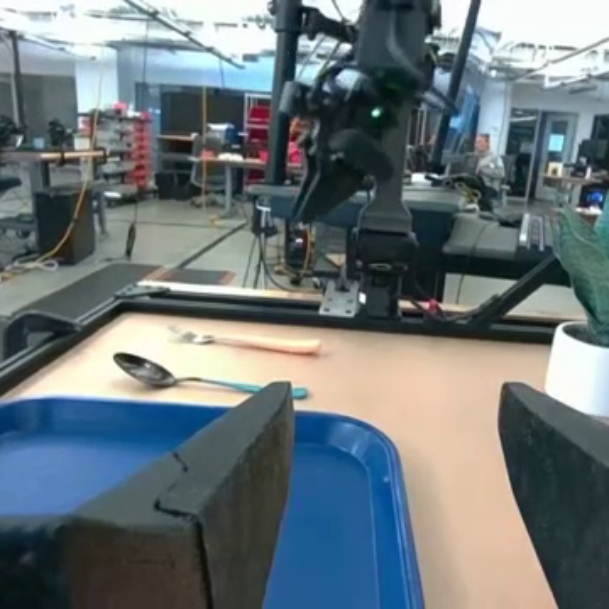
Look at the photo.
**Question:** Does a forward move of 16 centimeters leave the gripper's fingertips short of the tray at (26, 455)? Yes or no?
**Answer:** yes

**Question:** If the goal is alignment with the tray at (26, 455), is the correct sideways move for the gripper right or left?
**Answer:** left

